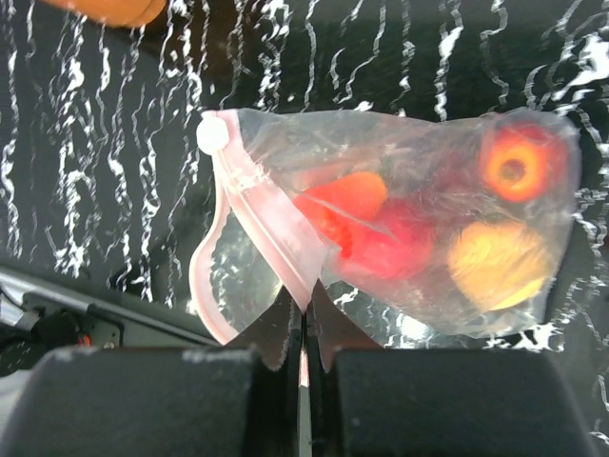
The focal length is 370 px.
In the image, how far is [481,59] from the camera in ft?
1.15

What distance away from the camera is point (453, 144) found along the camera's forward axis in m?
0.37

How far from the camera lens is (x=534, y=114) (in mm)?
342

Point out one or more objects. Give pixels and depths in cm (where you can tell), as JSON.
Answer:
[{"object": "zip-top bag", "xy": [409, 133], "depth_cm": 38.1}, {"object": "red fruit", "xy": [343, 204]}, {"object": "round orange fruit", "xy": [500, 262], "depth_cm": 37.1}, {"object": "zipper", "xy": [262, 224]}]

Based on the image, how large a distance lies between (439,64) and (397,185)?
12.4 centimetres

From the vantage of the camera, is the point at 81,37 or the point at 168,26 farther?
the point at 81,37

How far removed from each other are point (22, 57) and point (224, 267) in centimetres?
43.5

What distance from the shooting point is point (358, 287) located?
41.9 centimetres

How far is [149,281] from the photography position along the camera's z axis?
51.5 centimetres

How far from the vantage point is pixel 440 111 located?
1.210ft

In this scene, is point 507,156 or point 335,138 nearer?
point 507,156

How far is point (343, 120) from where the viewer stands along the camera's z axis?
40.0 cm

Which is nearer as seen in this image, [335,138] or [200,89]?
[335,138]

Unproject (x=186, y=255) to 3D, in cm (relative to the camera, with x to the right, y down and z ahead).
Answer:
(-15.9, 3.0, 49.0)

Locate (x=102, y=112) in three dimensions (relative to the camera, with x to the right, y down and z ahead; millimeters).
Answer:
(-281, -163, 503)

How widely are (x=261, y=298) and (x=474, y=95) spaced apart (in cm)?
32.4

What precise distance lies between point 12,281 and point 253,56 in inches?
21.17

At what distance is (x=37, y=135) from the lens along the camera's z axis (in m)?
0.55
